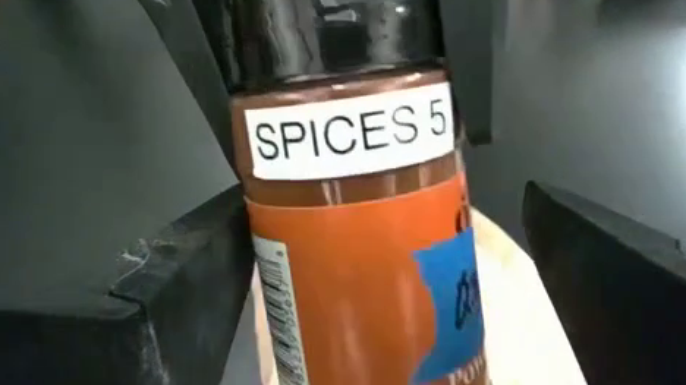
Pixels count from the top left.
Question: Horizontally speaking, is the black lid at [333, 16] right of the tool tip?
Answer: No.

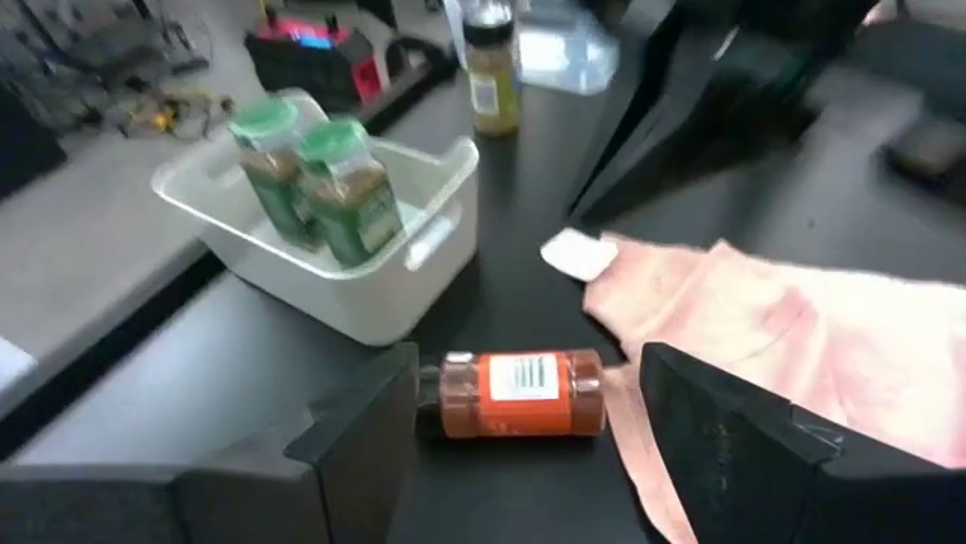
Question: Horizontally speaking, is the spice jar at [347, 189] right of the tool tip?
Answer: No.

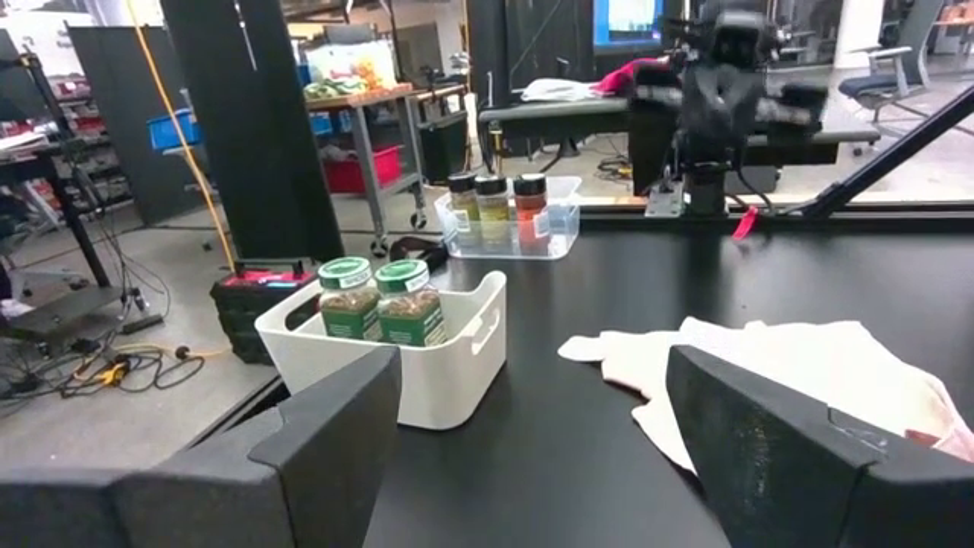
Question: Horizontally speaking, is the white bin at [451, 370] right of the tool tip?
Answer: No.

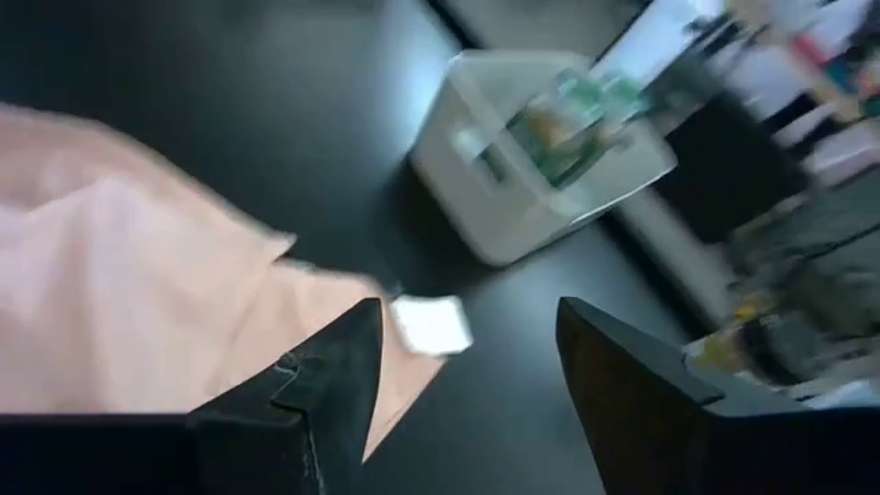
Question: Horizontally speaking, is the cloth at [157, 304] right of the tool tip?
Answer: No.

